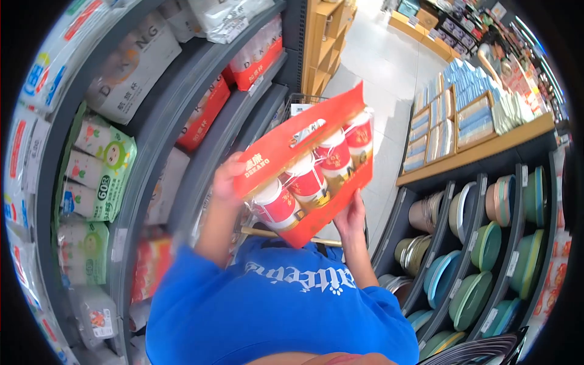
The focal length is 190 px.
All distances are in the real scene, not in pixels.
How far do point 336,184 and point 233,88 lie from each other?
2.121 feet

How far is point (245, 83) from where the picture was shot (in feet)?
2.13

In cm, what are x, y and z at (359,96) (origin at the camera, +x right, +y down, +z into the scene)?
(12.4, -16.6, 28.9)

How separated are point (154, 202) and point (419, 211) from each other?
177.6cm

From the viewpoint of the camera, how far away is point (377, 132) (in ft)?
5.82

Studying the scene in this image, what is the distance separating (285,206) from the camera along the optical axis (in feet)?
1.06

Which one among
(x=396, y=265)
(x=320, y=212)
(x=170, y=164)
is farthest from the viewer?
(x=396, y=265)

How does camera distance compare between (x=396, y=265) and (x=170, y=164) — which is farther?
(x=396, y=265)

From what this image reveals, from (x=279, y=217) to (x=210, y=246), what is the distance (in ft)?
0.59

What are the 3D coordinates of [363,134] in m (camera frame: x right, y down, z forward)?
(0.137, -0.103, 0.323)

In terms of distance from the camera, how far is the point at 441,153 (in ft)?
3.37

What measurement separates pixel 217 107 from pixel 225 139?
0.14 metres

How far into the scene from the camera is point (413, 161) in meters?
1.50

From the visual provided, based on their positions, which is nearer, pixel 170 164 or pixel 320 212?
pixel 320 212

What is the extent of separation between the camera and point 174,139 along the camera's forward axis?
37.5 centimetres

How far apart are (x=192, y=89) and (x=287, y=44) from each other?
57.3 centimetres

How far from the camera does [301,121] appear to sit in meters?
0.27

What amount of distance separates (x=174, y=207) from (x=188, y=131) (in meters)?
0.29

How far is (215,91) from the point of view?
1.893ft

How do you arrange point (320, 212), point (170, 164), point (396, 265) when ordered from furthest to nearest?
point (396, 265), point (170, 164), point (320, 212)

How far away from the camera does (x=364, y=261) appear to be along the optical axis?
0.44m

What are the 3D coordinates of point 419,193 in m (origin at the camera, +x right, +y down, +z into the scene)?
(1.168, 0.037, 1.407)
